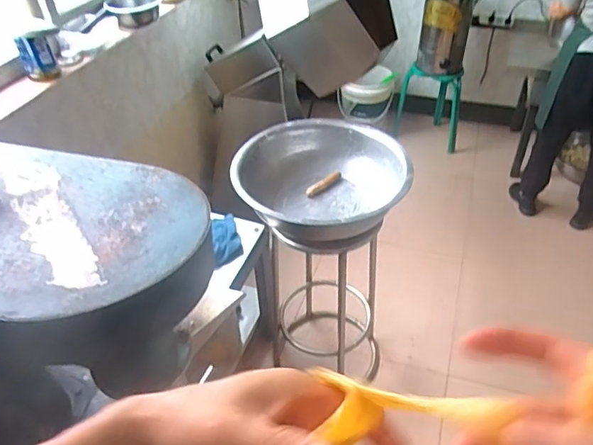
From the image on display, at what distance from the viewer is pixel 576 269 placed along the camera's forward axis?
2.14m

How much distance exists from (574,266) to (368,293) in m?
1.16

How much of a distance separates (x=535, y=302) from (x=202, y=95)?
5.323 ft

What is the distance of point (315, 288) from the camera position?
1.85 m

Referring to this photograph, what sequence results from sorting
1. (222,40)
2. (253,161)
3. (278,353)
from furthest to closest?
1. (222,40)
2. (278,353)
3. (253,161)

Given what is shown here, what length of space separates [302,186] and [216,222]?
0.30 meters

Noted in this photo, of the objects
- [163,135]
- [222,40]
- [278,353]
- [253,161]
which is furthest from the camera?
[222,40]

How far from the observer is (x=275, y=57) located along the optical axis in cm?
181.6

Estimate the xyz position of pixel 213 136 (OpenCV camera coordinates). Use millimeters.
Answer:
(-349, -365, 2121)

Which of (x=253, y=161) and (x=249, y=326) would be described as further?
(x=249, y=326)

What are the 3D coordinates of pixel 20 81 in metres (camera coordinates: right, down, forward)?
(-0.702, -0.359, 1.311)

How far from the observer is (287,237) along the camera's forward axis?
1.31m

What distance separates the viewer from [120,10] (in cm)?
156.8

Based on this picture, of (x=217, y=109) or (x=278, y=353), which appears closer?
(x=278, y=353)

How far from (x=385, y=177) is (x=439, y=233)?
105.6cm

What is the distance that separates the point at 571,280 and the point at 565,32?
1.11m

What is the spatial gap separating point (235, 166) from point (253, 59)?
32.74 inches

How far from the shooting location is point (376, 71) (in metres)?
2.70

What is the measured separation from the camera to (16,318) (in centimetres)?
47.2

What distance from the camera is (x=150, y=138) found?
181.7 cm

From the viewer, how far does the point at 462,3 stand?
237.3 cm

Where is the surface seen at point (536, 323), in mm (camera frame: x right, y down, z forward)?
(964, 406, 1926)

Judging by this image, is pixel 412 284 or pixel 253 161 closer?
pixel 253 161
